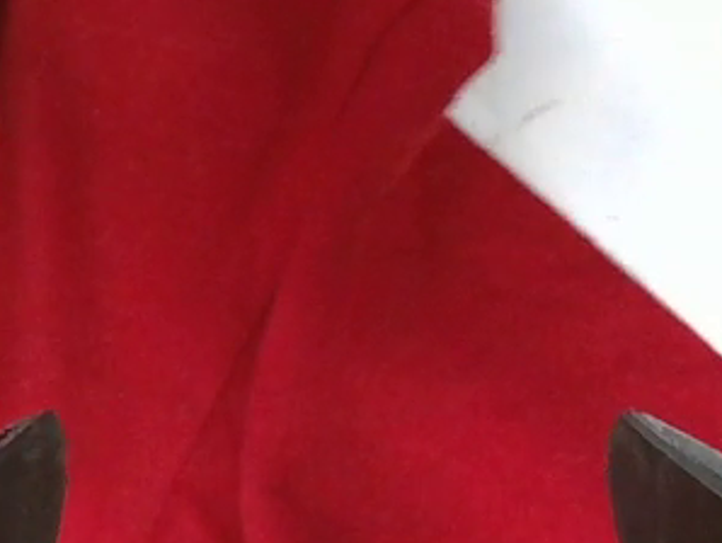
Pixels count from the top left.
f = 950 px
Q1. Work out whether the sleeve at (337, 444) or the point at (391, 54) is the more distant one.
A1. the sleeve at (337, 444)

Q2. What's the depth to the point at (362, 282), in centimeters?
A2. 20.5cm

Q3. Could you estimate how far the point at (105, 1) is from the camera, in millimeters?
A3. 199mm

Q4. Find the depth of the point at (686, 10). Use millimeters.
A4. 185mm

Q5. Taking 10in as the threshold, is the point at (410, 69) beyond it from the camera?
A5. no

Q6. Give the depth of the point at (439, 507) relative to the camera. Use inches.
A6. 8.7in

